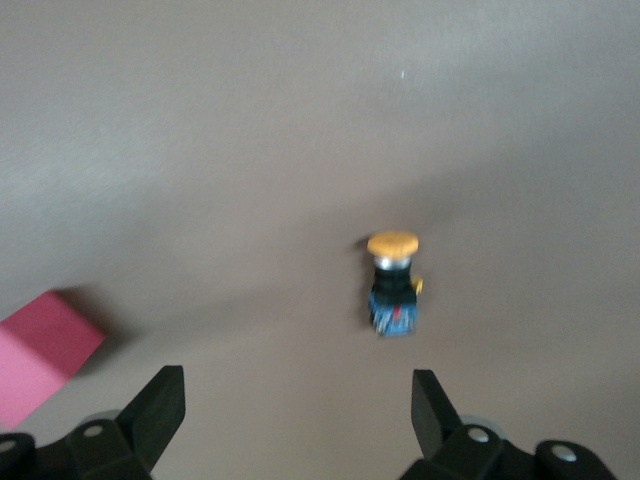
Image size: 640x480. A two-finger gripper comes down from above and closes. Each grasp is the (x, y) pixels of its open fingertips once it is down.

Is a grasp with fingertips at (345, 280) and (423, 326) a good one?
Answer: Yes

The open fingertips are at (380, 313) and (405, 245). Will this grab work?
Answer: No

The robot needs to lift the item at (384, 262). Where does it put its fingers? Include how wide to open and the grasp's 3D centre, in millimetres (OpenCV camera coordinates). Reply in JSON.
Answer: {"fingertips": [[355, 284], [429, 275]], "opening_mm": 63, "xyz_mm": [58, 30, 324]}

